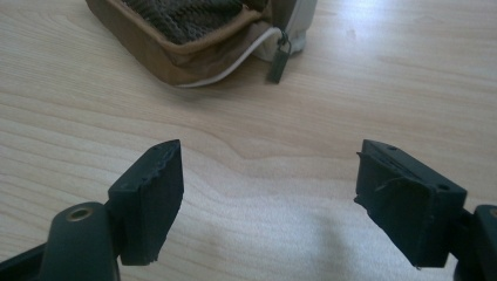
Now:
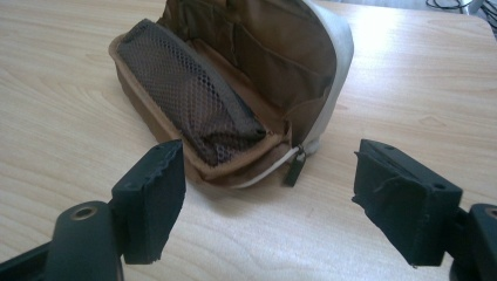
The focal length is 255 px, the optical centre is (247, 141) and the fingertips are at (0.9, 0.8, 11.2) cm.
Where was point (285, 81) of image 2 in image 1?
out of view
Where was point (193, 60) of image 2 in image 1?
out of view
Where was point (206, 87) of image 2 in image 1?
out of view
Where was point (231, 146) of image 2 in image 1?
[204, 25]
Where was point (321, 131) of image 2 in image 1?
[307, 25]
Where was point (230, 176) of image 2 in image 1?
[204, 59]
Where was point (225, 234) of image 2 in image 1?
[204, 130]
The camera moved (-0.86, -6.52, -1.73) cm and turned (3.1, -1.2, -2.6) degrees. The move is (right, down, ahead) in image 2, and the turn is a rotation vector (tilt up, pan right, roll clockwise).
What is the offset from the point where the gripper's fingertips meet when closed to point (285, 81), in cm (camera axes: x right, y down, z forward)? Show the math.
In image 1: out of view, so can't triangulate
Depth by eye ≈ 20.6 cm
Right of the camera = (x - centre x) × depth / focal length = (285 - 247) × 20.6 / 255 = 3.1 cm
Down from the camera = (y - centre y) × depth / focal length = (81 - 141) × 20.6 / 255 = -4.8 cm
From the fingertips = (right, down, depth) - fingertips = (3.1, -4.8, 20.6) - (0.9, 0.8, 11.2) = (2.2, -5.6, 9.4) cm
Would closing now pinch that exact spot? no
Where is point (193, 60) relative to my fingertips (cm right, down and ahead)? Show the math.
In image 1: out of view, so can't triangulate
Depth by eye ≈ 20.0 cm
Right of the camera = (x - centre x) × depth / focal length = (193 - 247) × 20.0 / 255 = -4.2 cm
Down from the camera = (y - centre y) × depth / focal length = (60 - 141) × 20.0 / 255 = -6.4 cm
From the fingertips = (right, down, depth) - fingertips = (-4.2, -6.4, 20.0) - (0.9, 0.8, 11.2) = (-5.1, -7.2, 8.8) cm
Would closing now pinch that exact spot? no
